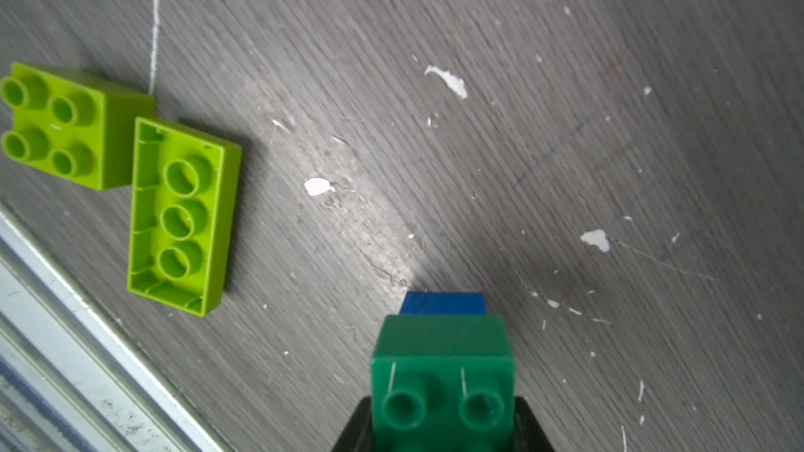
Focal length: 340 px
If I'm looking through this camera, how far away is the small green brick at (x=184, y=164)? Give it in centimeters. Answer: ~12.4 centimeters.
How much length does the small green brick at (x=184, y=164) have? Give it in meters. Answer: ~0.066 meters.
